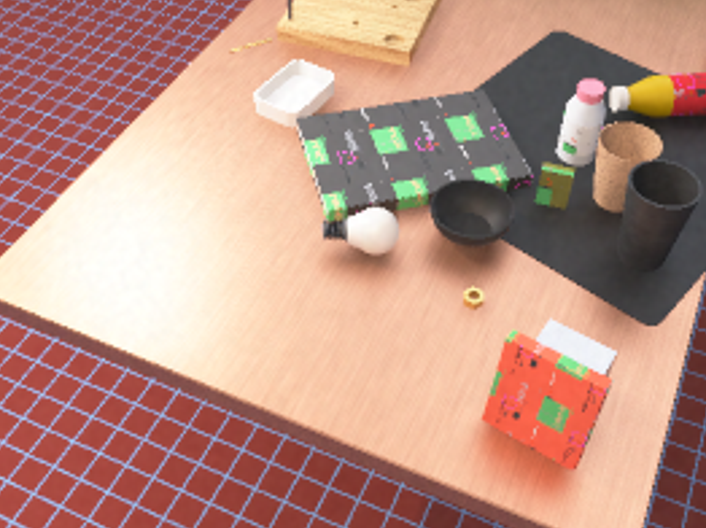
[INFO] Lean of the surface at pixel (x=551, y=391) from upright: 11°
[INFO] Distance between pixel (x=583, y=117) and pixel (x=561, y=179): 8.4 centimeters
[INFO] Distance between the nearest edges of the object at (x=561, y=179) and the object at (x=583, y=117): 6.6 centimeters
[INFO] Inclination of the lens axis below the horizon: 48°
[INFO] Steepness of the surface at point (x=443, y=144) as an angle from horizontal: 0°
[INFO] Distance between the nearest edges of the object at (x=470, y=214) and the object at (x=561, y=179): 4.4 centimeters
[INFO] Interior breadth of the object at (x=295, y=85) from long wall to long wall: 6.4 centimeters
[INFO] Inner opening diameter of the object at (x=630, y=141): 6.4 centimeters
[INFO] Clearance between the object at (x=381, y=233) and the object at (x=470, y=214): 3.7 centimeters
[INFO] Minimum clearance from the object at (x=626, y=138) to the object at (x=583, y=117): 2.8 centimeters
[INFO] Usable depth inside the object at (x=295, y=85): 2.2 centimeters
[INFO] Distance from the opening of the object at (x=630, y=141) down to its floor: 7.8 centimeters
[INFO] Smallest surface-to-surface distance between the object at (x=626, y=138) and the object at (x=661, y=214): 2.1 centimeters
